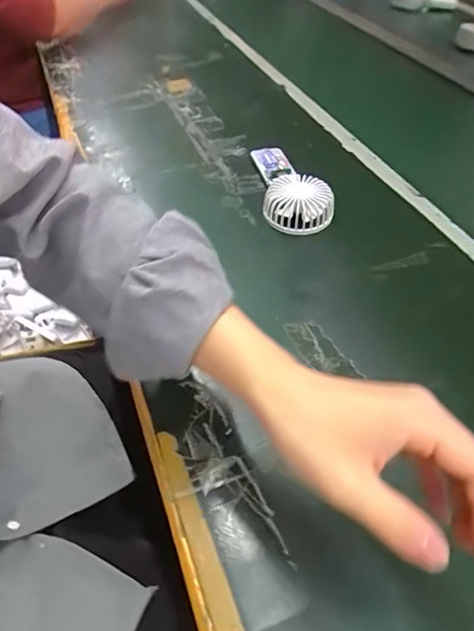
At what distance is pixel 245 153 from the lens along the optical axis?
0.687 metres

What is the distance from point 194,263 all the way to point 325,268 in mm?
265

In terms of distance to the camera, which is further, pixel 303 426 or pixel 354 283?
pixel 354 283

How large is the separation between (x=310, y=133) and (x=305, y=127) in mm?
23

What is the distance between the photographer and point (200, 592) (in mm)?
319

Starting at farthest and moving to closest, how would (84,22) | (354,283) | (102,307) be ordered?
1. (84,22)
2. (354,283)
3. (102,307)

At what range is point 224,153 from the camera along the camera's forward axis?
706 mm

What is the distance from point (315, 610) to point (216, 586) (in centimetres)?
7.6

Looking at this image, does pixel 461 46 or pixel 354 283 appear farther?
pixel 461 46

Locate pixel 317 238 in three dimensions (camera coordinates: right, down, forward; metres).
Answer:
(0.100, -0.095, 0.573)

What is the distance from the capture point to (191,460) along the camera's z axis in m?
0.382

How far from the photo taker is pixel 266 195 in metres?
0.608

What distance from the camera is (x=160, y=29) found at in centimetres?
112.7

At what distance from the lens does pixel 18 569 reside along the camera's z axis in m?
0.400

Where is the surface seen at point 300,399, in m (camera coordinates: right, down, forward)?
(0.036, 0.048, 0.264)

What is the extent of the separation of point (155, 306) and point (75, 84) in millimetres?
771

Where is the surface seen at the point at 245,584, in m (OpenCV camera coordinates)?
(0.006, 0.201, 0.343)

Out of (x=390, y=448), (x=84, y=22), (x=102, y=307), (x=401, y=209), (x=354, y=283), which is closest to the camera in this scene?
(x=390, y=448)

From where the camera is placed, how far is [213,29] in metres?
1.072

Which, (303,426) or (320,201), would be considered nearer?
(303,426)

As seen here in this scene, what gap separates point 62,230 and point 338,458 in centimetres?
23.2

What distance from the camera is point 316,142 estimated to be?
30.10 inches

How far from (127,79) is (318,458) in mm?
841
